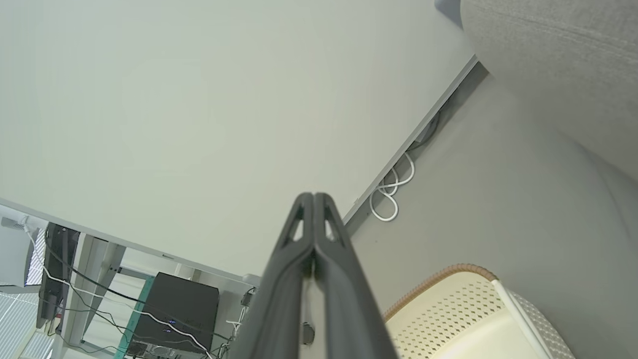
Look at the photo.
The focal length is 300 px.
Along the viewing direction, how far away is pixel 404,118?
77.3 cm
Need depth of pixel 538,300 from the camera.
45.8 cm
So how far away from us is pixel 212,84 in this picture?
67.2 cm
distance camera pixel 493,266
54.4 cm
